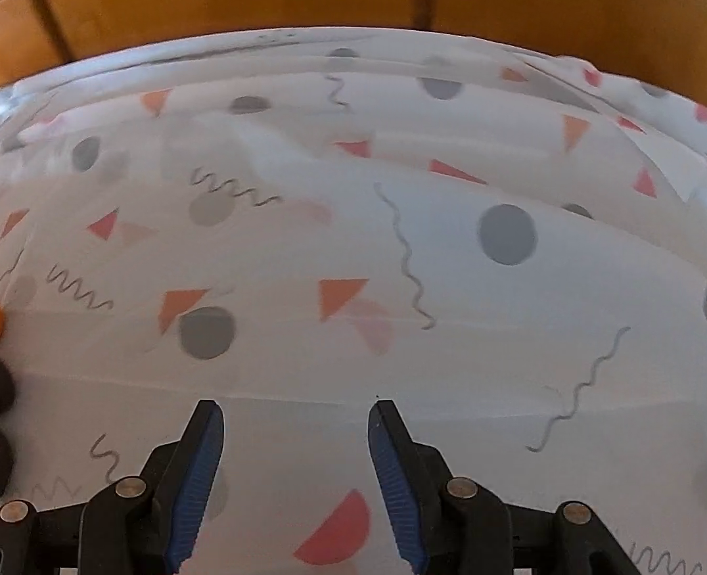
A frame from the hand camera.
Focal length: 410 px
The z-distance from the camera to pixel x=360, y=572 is 14.0 cm.
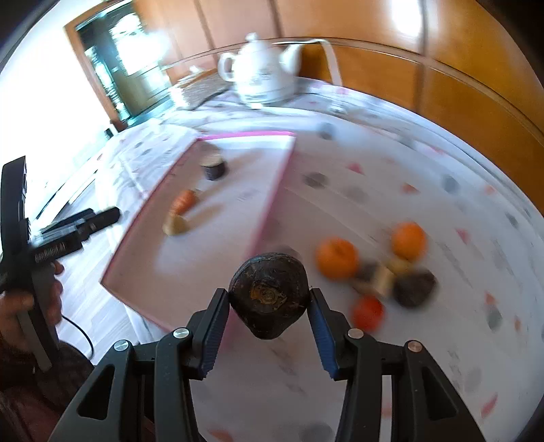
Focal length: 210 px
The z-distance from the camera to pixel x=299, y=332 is 17.3 cm.
